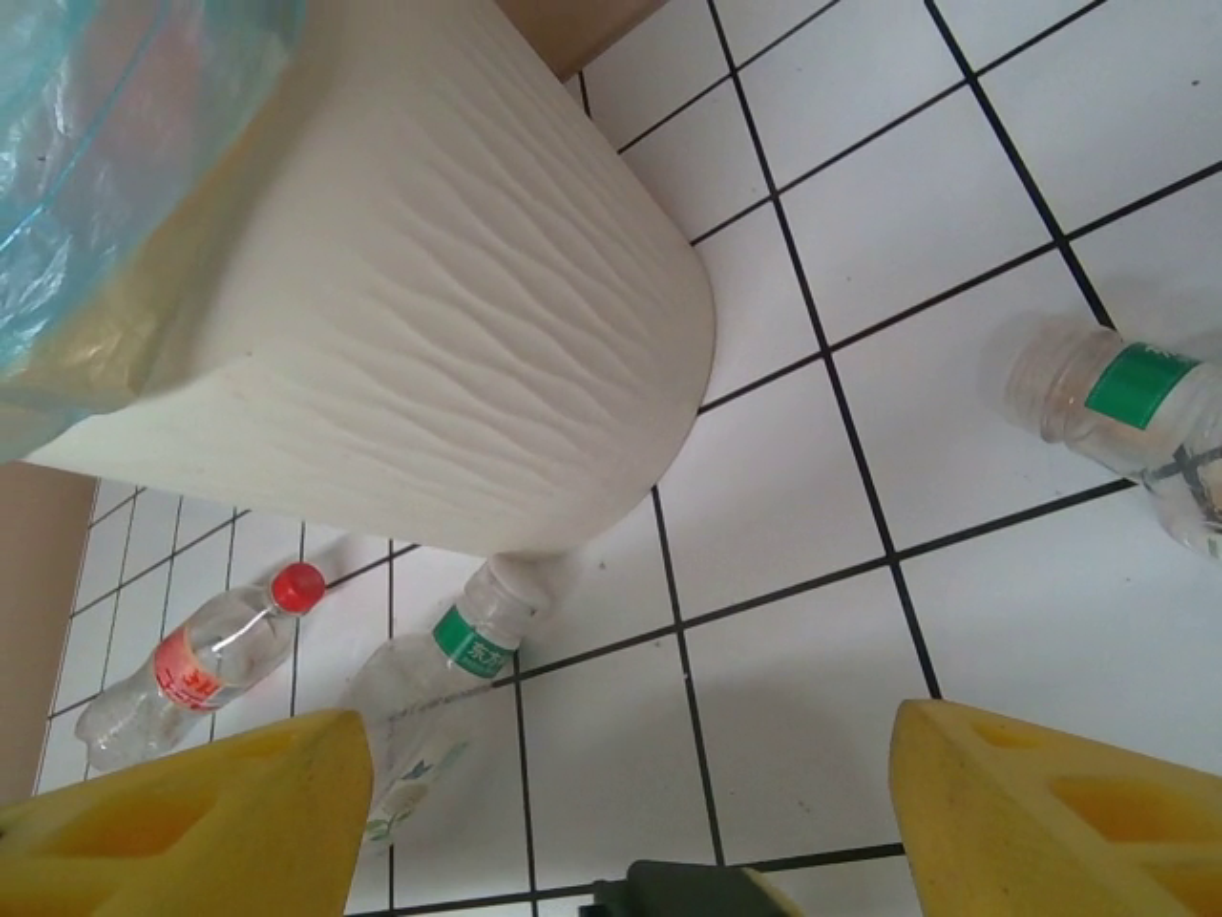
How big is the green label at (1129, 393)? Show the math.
True span ≈ 2.5 cm
Edge pixels: (1110, 417), (1163, 352)
Apparent span = sqrt((1163 - 1110)^2 + (417 - 352)^2) = 84 px
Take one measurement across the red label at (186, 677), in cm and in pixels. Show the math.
True span ≈ 5.3 cm
Edge pixels: (162, 643), (208, 709)
Apparent span = sqrt((208 - 162)^2 + (709 - 643)^2) = 80 px
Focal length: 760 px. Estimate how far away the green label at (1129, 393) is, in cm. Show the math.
Depth = focal length * true span / apparent span = 760 * 2.5 / 84 = 22.6 cm
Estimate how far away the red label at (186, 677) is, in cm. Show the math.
Depth = focal length * true span / apparent span = 760 * 5.3 / 80 = 50.4 cm
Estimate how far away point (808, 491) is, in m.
0.326
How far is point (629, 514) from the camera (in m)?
0.380
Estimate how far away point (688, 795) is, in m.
0.316
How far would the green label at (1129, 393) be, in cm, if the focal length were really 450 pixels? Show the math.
Depth = focal length * true span / apparent span = 450 * 2.5 / 84 = 13.4 cm
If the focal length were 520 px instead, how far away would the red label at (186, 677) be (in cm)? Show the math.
Depth = focal length * true span / apparent span = 520 * 5.3 / 80 = 34.5 cm
